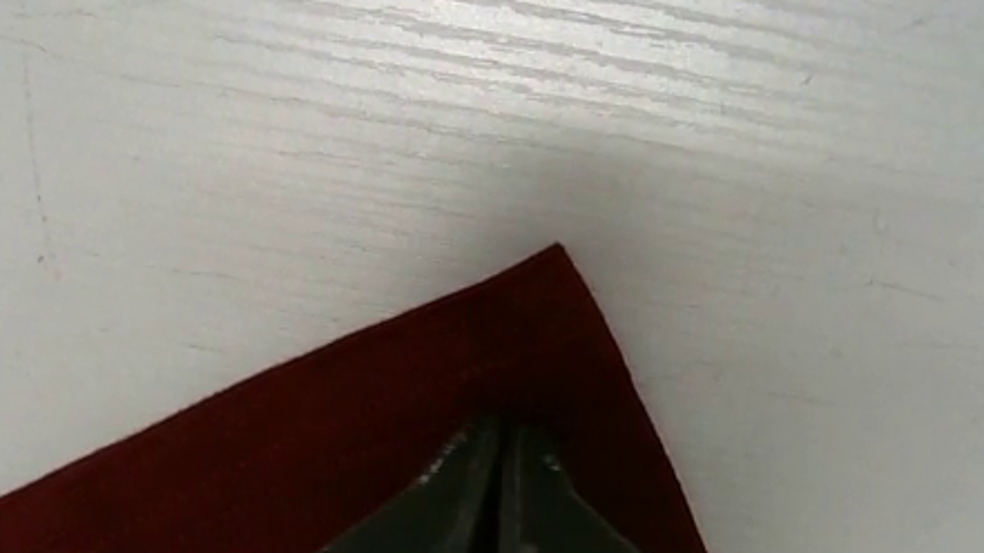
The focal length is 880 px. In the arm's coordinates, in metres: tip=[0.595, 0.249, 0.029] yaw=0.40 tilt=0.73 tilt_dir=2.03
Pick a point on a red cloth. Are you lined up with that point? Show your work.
Red cloth: at (248, 480)
Where the gripper would land if it went straight down: (501, 447)
Error right in the image ≈ -0.046 m
Error up in the image ≈ -0.008 m
Image right, in the arm's axes = (cos(yaw), sin(yaw)) = (cos(0.40), sin(0.40)) = (0.921, 0.389)
Image up, in the arm's axes = (-sin(yaw), cos(yaw)) = (-0.389, 0.921)
Move = error right · image right + error up · image up = -0.046 · (0.921, 0.389) + (-0.008) · (-0.389, 0.921) = (-0.039, -0.025) m
Target = tip + move = (0.595, 0.249) + (-0.039, -0.025) = (0.556, 0.224) m
Distance to move = √((-0.039)² + (-0.025)²) = 0.046 m
Lined up (within 0.02 m)? 0.046 ≥ 0.02, so no
